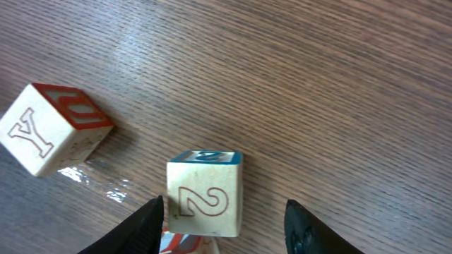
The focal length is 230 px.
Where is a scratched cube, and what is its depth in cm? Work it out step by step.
Location: (55, 126)
Edges: (20, 95), (84, 160)
Size in the image = √((84 − 20)² + (160 − 95)²) = 91 px
Actual size ≈ 4.2 cm
Depth = focal length × actual size ÷ size in the image = 230 × 4.2 ÷ 91 = 10.6 cm
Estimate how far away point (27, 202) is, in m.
0.136
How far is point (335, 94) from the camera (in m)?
0.110
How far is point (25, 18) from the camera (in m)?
0.127
